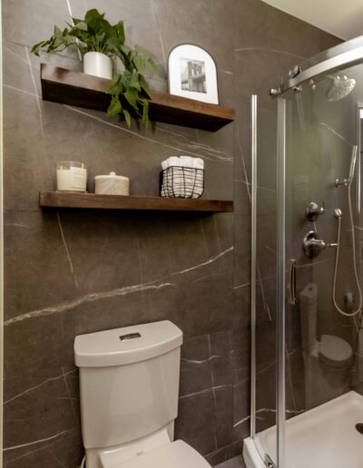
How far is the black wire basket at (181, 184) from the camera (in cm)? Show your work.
Edges: (159, 181), (204, 181)
Actual span ~ 18.6 cm
Span in the image = 204 - 159 = 45 px
Focal length ~ 280 px
Depth = focal length * actual span / span in the image = 280 * 18.6 / 45 = 115.7 cm
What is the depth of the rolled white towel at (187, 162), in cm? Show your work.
Edges: (178, 159), (193, 159)
Actual span ~ 6.0 cm
Span in the image = 193 - 178 = 15 px
Depth = focal length * actual span / span in the image = 280 * 6.0 / 15 = 112.0 cm
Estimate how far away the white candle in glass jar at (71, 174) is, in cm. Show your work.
Edges: (55, 176), (87, 176)
Actual span ~ 11.0 cm
Span in the image = 87 - 55 = 32 px
Depth = focal length * actual span / span in the image = 280 * 11.0 / 32 = 96.2 cm
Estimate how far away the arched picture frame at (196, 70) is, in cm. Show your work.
Edges: (193, 44), (193, 100)
Actual span ~ 25.9 cm
Span in the image = 100 - 44 = 56 px
Depth = focal length * actual span / span in the image = 280 * 25.9 / 56 = 129.5 cm
